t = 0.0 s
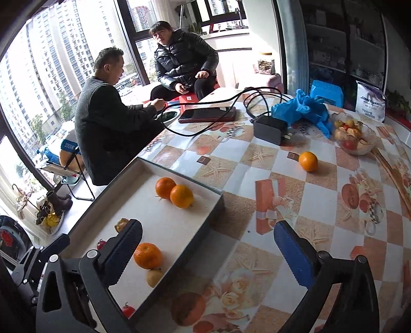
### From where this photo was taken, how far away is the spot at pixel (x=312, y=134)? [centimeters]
around 29.4 centimeters

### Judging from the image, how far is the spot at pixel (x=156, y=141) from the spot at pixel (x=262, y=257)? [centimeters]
around 35.3 centimeters

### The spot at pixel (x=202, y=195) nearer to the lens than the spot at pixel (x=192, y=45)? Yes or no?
yes

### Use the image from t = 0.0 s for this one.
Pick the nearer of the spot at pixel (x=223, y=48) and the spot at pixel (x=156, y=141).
the spot at pixel (x=156, y=141)

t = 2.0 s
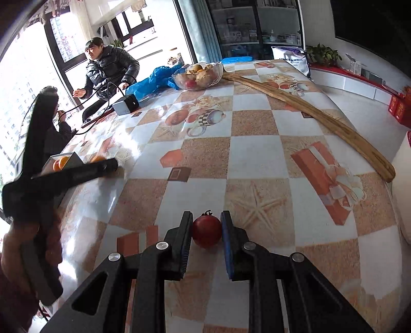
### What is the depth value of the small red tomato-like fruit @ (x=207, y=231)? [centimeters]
around 10.3 centimeters

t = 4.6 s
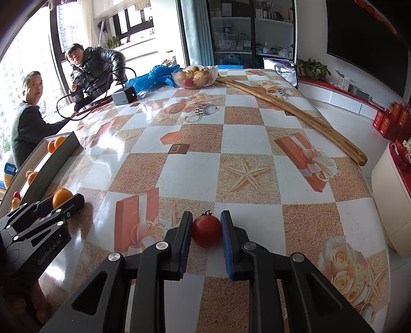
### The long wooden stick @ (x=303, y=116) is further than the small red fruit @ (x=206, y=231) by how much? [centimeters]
around 10.9 centimeters

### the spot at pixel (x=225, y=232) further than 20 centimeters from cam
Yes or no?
no

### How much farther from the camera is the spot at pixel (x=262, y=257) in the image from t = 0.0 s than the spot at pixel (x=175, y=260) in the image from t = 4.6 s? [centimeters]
10.0 centimeters

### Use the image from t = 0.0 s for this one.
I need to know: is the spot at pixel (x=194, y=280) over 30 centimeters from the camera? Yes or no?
no

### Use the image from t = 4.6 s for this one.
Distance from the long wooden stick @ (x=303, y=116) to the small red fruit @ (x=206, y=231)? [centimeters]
around 23.3 centimeters

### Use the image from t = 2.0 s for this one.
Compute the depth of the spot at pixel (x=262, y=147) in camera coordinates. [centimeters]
around 16.9 centimeters

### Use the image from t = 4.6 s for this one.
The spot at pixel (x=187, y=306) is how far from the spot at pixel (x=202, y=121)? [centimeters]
around 23.1 centimeters

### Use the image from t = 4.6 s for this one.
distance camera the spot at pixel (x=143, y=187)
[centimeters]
around 15.9 centimeters

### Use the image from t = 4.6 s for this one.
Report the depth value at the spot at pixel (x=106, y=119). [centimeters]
around 30.4 centimeters

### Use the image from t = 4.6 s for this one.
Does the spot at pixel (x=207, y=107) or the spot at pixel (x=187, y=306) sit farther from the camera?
the spot at pixel (x=207, y=107)

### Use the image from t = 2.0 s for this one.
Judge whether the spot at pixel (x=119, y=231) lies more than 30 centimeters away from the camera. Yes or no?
no

